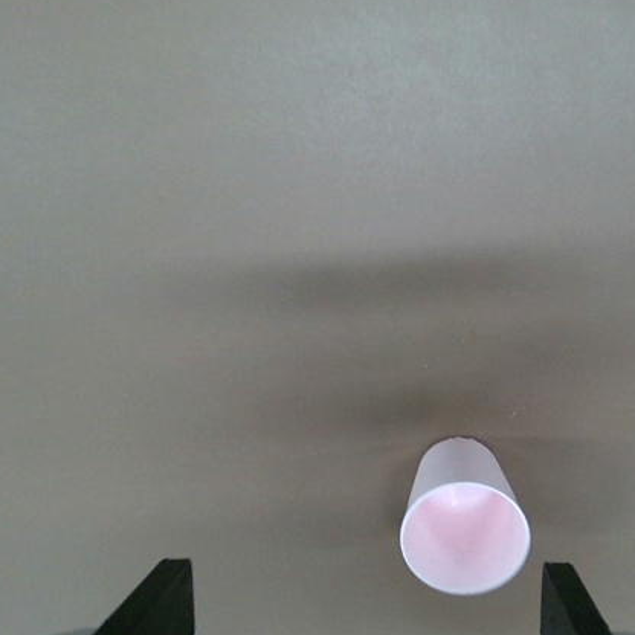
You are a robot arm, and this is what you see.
In 3D, how far are the fingertips from the cup @ column 464, row 518? Round it.
Answer:
~0.26 m
